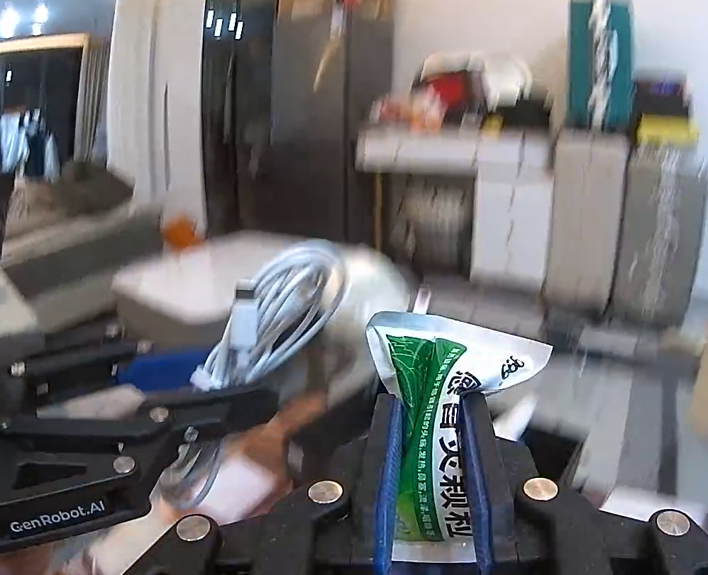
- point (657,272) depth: 137.8cm.
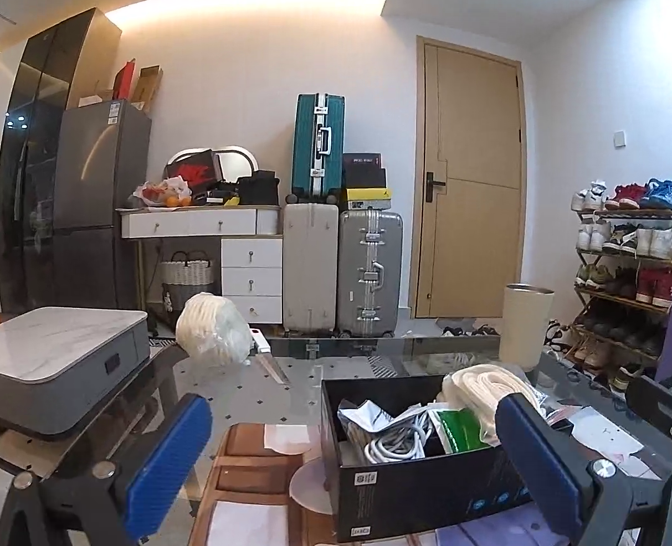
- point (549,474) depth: 6.3cm.
